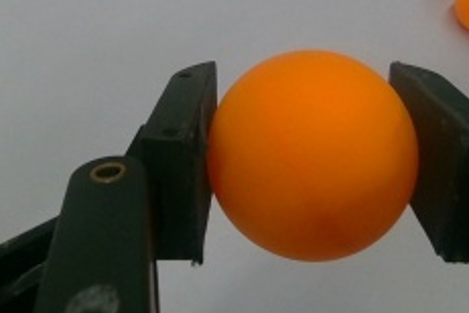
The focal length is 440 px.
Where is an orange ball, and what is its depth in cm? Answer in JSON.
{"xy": [313, 151], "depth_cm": 8.0}
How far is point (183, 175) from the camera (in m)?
0.079
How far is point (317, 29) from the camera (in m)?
0.276
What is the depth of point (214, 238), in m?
0.211
